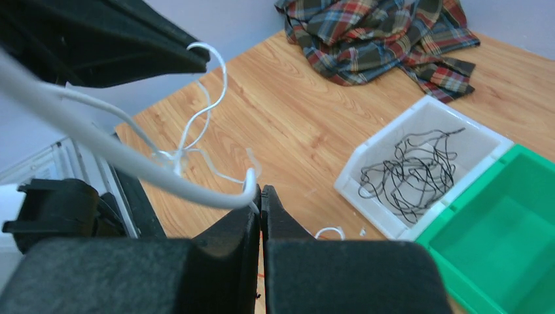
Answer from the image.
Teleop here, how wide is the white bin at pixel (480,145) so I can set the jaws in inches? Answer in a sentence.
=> A grasp on the white bin at pixel (480,145) requires a jaw opening of about 4.7 inches.
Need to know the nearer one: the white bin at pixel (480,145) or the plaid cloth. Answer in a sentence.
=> Comparing how far the white bin at pixel (480,145) and the plaid cloth are from the camera, the nearer is the white bin.
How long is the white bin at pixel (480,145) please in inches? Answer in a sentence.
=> Measured end to end, the white bin at pixel (480,145) is approximately 7.2 inches.
